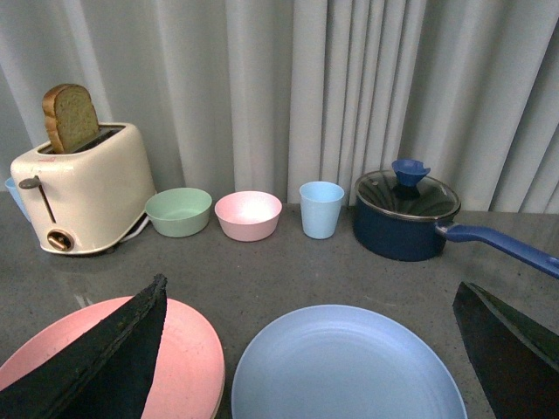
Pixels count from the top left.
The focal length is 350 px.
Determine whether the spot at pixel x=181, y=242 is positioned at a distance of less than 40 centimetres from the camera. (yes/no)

no

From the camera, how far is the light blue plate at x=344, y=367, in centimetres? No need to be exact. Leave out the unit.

39

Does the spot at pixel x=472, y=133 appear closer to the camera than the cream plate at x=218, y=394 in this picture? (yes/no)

no

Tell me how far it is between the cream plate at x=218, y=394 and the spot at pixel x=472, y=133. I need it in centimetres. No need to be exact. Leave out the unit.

63

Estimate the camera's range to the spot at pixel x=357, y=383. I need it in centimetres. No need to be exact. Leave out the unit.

37

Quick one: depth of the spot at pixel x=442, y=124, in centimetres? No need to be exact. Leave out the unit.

62

